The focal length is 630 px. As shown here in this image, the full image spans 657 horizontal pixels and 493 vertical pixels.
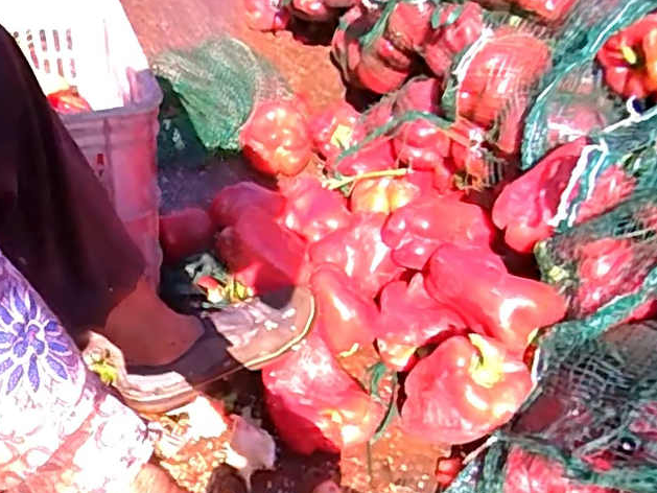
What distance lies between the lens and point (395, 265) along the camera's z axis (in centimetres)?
78.6

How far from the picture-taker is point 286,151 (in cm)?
100.5

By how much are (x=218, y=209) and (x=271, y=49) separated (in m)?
0.73

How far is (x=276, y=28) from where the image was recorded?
1.45m

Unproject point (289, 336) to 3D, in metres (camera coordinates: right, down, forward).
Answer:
(-0.044, 0.095, 0.665)

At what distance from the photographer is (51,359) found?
0.843 ft

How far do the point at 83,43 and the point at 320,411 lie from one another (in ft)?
1.76

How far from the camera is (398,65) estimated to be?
3.281ft

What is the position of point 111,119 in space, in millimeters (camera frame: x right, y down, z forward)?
(-185, -108, 515)

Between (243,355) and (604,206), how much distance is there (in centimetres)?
37.5

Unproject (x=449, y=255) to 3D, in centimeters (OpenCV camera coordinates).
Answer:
(11.8, 1.0, 69.2)

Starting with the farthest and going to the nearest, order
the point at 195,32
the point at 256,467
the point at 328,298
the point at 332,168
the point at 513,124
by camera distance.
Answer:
the point at 195,32
the point at 332,168
the point at 513,124
the point at 328,298
the point at 256,467

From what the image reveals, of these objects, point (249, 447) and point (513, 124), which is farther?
point (513, 124)

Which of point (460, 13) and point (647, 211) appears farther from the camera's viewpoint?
point (460, 13)

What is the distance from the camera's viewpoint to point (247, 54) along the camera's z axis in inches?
42.61

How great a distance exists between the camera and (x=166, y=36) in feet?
4.66

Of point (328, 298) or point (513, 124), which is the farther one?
point (513, 124)

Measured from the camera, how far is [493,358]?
2.057 feet

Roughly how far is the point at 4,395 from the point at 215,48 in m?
0.94

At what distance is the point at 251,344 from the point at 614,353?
0.32 metres

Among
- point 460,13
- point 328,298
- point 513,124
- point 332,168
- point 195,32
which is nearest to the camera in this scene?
point 328,298

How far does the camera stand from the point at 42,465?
24.7cm

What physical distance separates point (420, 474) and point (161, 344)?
29.1cm
